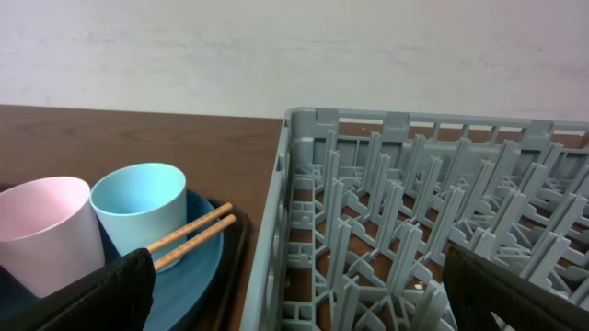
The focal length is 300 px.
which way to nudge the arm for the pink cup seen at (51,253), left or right Left.
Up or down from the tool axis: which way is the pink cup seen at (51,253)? For pointing at the pink cup seen at (51,253), the required vertical shift in gripper coordinates is down.
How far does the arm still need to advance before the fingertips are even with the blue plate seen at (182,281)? 0.130 meters or so.
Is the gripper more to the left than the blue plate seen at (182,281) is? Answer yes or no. No
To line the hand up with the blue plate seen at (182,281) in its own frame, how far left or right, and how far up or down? Move 0.101 meters to the left and 0.140 meters down.
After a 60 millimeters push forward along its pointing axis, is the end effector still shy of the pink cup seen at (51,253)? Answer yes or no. Yes
